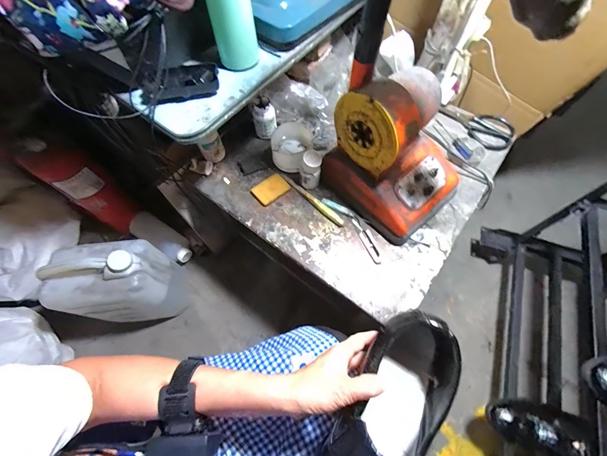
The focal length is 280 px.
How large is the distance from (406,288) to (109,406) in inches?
17.80

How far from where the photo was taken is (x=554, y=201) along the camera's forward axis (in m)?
0.966

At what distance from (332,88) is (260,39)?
0.215 meters

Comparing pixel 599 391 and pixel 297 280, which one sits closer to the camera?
pixel 599 391

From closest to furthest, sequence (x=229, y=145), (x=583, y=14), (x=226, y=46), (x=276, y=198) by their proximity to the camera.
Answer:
1. (x=583, y=14)
2. (x=226, y=46)
3. (x=276, y=198)
4. (x=229, y=145)

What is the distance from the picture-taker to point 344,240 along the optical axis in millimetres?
548

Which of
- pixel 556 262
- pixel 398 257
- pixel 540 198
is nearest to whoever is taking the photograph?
pixel 398 257

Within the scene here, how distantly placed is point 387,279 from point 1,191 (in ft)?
3.537

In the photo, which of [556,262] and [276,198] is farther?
[556,262]

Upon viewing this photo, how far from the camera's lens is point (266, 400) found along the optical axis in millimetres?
274

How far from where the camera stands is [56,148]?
24.95 inches

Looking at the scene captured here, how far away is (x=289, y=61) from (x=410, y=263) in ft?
1.424

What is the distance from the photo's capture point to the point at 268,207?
1.888 ft

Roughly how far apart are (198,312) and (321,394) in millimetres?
695

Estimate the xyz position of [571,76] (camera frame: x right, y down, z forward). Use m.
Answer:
(0.580, -0.327, 0.597)

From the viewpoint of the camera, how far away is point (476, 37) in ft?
1.878

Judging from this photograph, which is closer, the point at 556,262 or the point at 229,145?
the point at 229,145

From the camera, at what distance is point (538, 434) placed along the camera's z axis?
0.575 metres

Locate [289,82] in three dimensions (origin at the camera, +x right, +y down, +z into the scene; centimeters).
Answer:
(-3.0, -31.2, 59.5)

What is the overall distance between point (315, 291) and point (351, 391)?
0.622 meters

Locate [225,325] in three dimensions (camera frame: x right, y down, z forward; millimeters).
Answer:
(-246, 308, 873)

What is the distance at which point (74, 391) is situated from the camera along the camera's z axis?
9.72 inches

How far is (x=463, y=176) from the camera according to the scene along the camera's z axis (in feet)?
1.963
